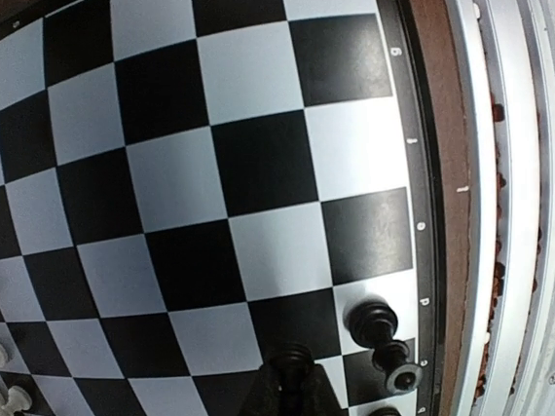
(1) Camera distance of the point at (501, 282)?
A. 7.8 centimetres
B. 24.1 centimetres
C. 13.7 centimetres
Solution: C
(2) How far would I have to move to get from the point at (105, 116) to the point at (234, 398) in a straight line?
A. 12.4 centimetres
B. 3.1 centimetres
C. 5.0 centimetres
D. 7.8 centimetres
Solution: A
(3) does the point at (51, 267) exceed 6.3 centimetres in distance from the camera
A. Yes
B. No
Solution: A
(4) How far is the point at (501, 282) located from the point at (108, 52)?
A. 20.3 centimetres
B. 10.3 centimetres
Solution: A
